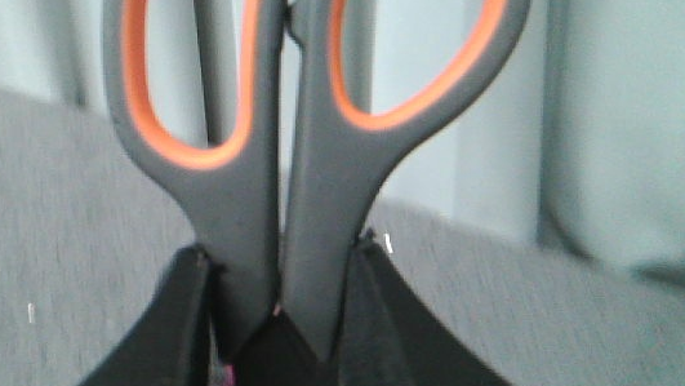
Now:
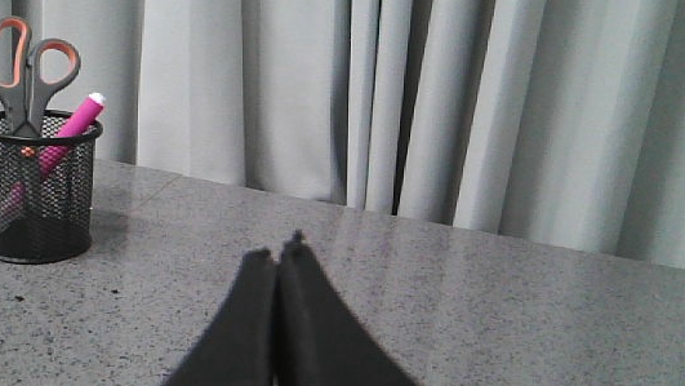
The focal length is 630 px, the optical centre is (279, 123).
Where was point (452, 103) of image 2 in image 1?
out of view
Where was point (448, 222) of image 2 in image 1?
out of view
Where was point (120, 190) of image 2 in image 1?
hidden
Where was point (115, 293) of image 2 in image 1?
out of view
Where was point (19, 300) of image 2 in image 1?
out of view
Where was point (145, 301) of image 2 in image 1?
out of view
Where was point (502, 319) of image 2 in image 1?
out of view
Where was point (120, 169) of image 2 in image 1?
hidden
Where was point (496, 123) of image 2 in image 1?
out of view
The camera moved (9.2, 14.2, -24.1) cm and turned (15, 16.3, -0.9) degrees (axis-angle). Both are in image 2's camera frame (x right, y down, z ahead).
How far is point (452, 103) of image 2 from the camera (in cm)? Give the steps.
Match in image 1: out of view, so can't triangulate
Depth ≈ 67.4 cm
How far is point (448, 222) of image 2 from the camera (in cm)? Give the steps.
Match in image 1: out of view, so can't triangulate
Depth ≈ 71.1 cm
